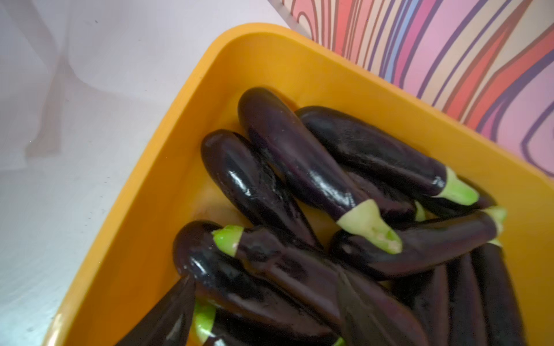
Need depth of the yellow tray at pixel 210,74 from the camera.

12.6 centimetres

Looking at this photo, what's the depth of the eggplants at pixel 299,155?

13.0 centimetres

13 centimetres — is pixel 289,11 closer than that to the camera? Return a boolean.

False

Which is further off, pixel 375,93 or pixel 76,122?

Pixel 76,122

